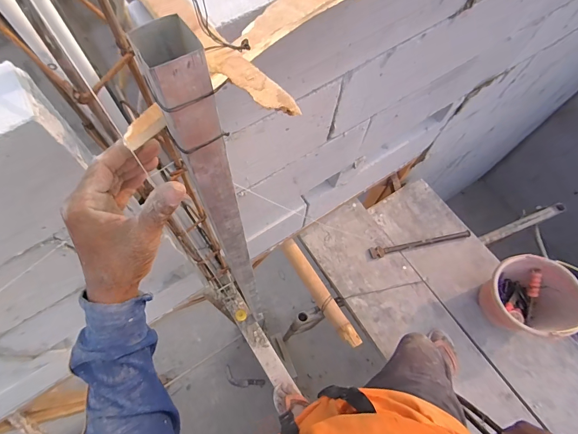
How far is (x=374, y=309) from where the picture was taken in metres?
1.424

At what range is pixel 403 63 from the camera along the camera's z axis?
2.398 ft

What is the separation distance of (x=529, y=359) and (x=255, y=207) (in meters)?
1.194

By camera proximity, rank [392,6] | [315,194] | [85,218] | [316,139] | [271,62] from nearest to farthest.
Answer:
[85,218]
[271,62]
[392,6]
[316,139]
[315,194]

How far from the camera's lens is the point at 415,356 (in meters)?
0.796

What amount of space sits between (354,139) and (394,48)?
0.276 metres

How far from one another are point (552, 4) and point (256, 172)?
3.084ft

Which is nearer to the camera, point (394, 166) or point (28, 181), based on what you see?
point (28, 181)

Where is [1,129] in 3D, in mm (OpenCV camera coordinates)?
(-296, -91, 328)

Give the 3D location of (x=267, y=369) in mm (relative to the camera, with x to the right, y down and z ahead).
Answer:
(-91, 626, 1423)

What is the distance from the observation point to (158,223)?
271 mm

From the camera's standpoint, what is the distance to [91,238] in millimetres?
271

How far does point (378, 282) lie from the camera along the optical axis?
57.11 inches

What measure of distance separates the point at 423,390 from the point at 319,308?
77.7 cm

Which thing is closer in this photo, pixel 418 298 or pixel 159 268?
pixel 159 268

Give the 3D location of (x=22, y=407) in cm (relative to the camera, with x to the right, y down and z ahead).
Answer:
(-97.1, 69.5, 117.1)

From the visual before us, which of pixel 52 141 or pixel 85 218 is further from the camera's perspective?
pixel 52 141

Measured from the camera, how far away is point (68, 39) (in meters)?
0.352

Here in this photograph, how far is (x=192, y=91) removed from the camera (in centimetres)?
21.7

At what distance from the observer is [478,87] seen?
47.17 inches

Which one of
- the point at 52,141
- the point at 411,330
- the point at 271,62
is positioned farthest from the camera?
the point at 411,330

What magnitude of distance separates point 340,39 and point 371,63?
135 mm

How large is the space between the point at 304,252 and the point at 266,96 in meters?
1.339
